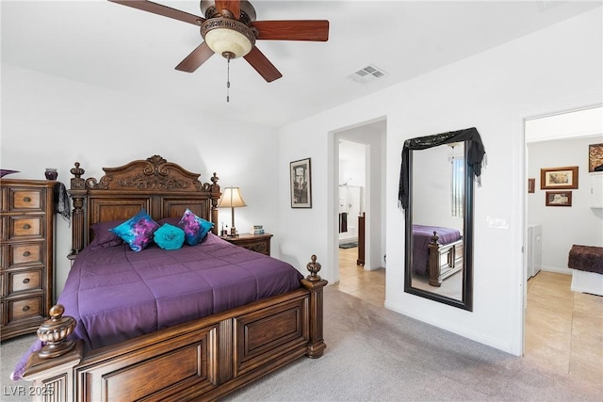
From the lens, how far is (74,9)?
6.29ft

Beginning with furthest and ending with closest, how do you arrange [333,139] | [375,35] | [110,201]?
[333,139] > [110,201] > [375,35]

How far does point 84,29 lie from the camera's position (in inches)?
83.5

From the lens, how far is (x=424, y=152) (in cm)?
288

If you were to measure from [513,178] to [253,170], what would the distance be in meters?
3.62

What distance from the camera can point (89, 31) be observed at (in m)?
2.14

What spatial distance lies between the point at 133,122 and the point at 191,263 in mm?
2416

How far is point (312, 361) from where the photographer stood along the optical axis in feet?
6.89

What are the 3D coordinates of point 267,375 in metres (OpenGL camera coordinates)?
(-0.26, -1.31, -1.94)

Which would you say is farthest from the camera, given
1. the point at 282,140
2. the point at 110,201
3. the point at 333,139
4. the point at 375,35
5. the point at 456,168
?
the point at 282,140

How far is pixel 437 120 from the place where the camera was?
2.72 m

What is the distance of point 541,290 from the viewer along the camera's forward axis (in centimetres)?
362

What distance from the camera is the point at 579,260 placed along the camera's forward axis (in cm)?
353

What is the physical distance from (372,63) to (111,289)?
2.89 meters

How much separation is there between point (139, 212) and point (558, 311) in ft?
16.7

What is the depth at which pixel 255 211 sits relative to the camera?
4656 mm

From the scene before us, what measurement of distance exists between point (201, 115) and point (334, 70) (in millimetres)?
2298

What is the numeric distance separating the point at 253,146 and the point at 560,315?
4705mm

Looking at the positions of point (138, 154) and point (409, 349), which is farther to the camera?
point (138, 154)

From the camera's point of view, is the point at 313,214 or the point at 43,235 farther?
the point at 313,214

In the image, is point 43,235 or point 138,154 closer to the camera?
point 43,235

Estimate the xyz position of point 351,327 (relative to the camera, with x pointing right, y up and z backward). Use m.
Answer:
(0.53, -1.32, -2.69)

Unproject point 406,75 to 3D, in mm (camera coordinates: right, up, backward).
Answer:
(1166, 1390, -2854)
